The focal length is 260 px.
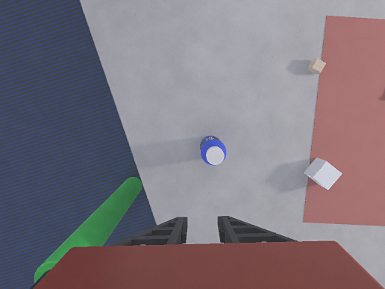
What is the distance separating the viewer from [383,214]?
1.843 ft

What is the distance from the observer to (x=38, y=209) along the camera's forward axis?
1.308 m

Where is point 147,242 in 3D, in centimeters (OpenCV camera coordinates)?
(-1.6, 3.5, 9.1)

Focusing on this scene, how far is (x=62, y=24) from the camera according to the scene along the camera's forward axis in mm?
1194

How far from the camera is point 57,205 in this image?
4.281 ft

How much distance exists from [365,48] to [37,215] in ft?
4.910

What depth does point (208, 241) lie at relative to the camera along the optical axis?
0.575 metres

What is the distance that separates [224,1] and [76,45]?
936mm

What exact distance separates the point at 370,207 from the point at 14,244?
1.569 meters

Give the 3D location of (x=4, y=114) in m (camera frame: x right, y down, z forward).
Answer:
(-0.899, -0.143, 1.249)

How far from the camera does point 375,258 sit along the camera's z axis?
57.7 cm

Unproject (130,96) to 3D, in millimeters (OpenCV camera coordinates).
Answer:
(-129, -99, 536)

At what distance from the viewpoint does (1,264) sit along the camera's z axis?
4.422 feet

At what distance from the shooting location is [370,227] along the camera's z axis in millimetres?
568

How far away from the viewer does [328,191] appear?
556 mm
